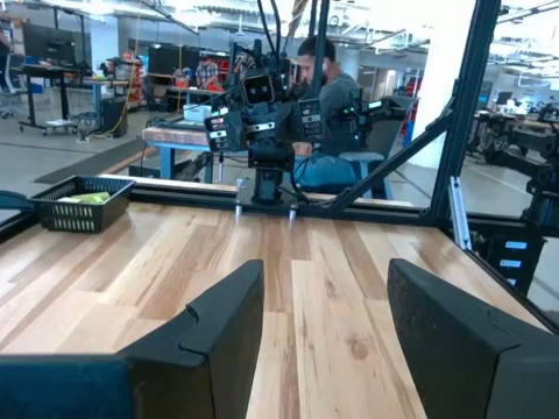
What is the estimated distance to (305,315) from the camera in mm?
433

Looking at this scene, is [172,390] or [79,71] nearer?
[172,390]

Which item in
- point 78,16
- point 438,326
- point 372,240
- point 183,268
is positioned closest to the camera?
point 438,326

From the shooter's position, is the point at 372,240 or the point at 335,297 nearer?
the point at 335,297

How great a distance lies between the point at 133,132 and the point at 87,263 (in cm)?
485.0

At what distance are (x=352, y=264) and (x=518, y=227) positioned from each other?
1.463 ft

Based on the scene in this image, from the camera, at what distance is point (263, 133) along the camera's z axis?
23.82 inches

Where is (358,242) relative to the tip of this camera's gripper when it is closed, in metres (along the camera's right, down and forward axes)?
(0.124, 0.038, 0.552)

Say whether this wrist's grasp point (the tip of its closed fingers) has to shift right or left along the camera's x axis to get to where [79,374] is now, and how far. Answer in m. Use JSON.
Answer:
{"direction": "left", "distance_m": 0.034}

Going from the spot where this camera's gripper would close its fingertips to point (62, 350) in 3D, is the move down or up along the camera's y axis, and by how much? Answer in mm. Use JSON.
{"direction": "down", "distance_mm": 108}

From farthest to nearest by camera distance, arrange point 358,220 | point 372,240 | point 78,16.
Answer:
point 78,16, point 358,220, point 372,240

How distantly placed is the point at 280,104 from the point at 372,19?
407.0 centimetres

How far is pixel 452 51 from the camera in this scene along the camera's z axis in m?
3.92

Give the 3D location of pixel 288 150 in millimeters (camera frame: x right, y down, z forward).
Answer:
(17, -111, 713)

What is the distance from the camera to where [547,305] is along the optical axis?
221.4cm

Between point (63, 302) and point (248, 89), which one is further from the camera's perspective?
point (248, 89)

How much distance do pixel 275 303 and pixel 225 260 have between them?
0.13 metres

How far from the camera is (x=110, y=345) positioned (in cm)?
35.8

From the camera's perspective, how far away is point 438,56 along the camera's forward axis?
3.96 meters

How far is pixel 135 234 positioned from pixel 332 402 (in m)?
0.42

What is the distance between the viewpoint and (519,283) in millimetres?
800

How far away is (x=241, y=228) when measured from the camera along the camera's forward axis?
674 millimetres

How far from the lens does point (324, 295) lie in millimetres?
479

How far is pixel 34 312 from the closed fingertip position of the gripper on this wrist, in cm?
40.1

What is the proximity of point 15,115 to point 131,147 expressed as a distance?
179.0 centimetres

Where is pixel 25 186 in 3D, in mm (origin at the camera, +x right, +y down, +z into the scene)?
(-2128, -190, 3240)

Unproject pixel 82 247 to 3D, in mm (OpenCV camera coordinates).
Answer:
(-281, 54, 548)
